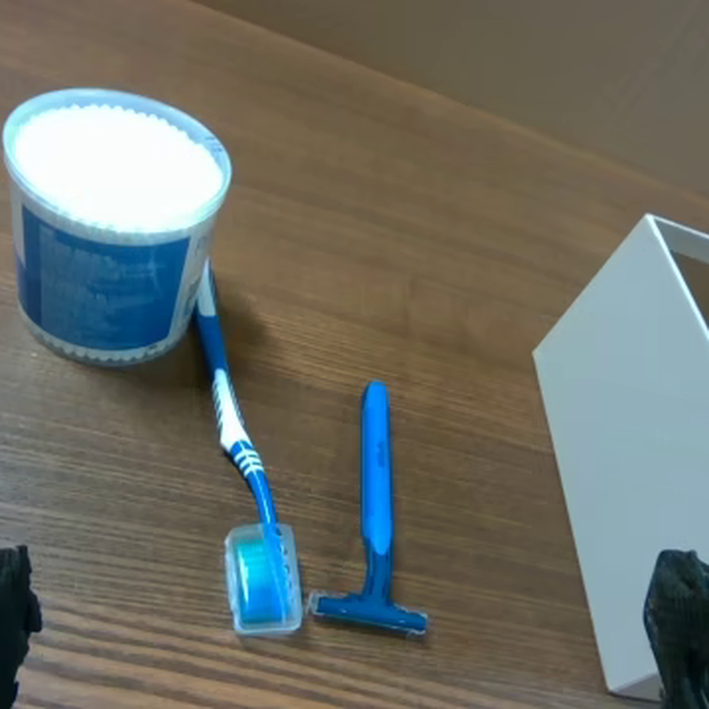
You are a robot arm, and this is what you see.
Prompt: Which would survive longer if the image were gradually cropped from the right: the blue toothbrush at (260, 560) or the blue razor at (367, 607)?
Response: the blue toothbrush

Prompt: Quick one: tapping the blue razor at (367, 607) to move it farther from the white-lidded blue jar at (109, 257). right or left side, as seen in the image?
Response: left

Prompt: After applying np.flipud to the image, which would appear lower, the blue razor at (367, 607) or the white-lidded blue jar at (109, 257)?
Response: the white-lidded blue jar

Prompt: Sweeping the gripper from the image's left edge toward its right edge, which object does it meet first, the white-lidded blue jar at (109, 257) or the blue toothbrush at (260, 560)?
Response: the white-lidded blue jar

